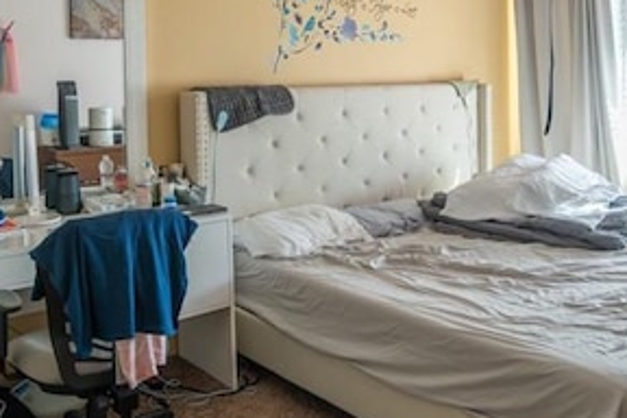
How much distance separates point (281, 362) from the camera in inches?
121

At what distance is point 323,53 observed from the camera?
12.8ft

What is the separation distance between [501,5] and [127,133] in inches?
115

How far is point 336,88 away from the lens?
12.5 feet

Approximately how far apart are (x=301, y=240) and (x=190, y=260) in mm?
532

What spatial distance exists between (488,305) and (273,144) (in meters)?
1.54

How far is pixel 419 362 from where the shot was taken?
2.40 m

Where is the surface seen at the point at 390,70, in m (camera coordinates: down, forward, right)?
(-0.86, 4.23, 0.48)

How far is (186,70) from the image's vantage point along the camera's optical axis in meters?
3.43

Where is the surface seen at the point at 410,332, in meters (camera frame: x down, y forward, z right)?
(0.40, 2.43, 0.33)

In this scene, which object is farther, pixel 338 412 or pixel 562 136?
pixel 562 136

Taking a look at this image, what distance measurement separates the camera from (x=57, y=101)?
3074 mm

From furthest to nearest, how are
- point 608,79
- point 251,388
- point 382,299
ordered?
point 608,79 > point 251,388 > point 382,299

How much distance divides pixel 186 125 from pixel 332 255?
3.12 feet

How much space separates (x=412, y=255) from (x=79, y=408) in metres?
1.48

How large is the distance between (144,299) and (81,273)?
226 millimetres

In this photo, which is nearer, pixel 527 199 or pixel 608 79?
pixel 527 199

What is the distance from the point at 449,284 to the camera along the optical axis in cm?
275

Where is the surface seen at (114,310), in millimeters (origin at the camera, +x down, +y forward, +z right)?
(299, 2237, -606)

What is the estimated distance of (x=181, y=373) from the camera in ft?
11.0

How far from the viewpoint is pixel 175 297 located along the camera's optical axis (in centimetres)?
244

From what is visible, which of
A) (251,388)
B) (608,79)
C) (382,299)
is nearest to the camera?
(382,299)

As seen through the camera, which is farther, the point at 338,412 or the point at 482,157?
the point at 482,157
